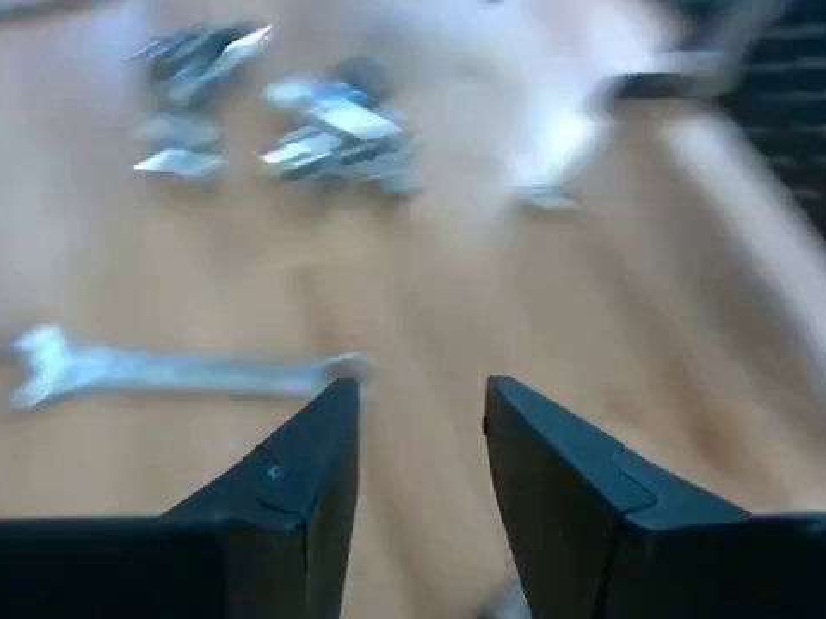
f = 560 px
Need the left-right offset of the silver wrench at (71, 368) wrt the fingertips. A rough figure will do. Don't use digits.
=> Left: five inches
How far should I advance the hand so its fingertips are level with the silver wrench at (71, 368)? A rough figure will do. Don't use digits.
=> Three inches
